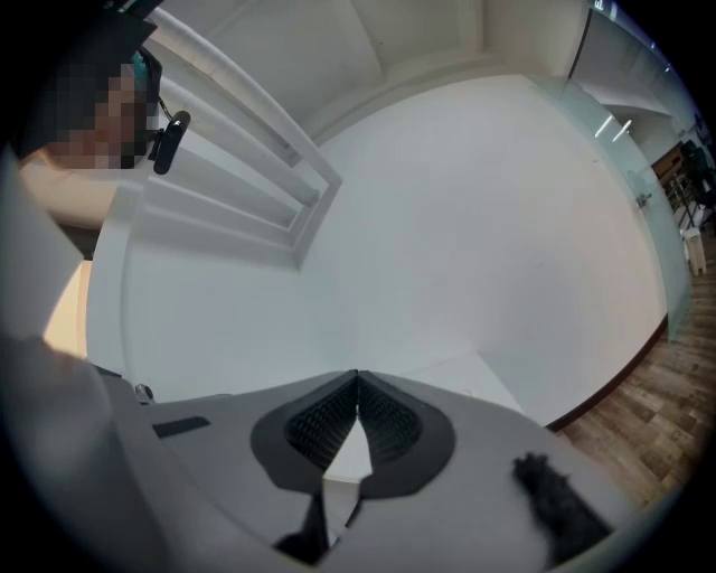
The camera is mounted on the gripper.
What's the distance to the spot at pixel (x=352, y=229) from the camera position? The depth is 98.9 cm.
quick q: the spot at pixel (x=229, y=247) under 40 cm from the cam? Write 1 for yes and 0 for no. 0
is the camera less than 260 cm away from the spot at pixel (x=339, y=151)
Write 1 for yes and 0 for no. 1
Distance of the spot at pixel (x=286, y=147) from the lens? It's about 159.2 cm away.
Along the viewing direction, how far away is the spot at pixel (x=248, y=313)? Roughly 67.5 cm.
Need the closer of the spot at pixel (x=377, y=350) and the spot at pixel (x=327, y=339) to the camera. The spot at pixel (x=377, y=350).
